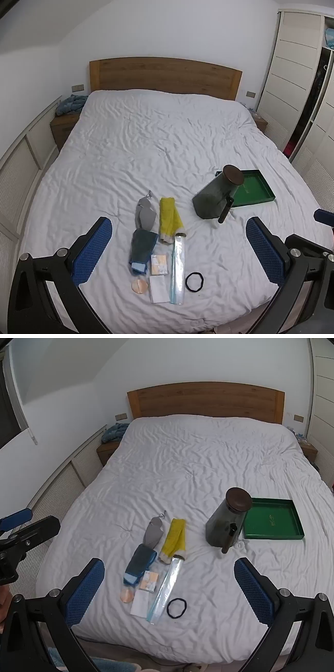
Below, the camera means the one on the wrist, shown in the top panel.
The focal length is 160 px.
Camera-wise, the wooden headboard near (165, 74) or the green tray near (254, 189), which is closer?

The green tray is nearer.

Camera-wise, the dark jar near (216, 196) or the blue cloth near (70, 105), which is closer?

The dark jar is nearer.

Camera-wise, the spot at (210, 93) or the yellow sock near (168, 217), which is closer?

The yellow sock near (168, 217) is nearer.

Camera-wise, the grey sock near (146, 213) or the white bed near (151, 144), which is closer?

The grey sock is nearer.

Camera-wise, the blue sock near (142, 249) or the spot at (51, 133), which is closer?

The blue sock near (142, 249) is nearer.

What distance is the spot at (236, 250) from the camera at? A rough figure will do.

52 cm, roughly.

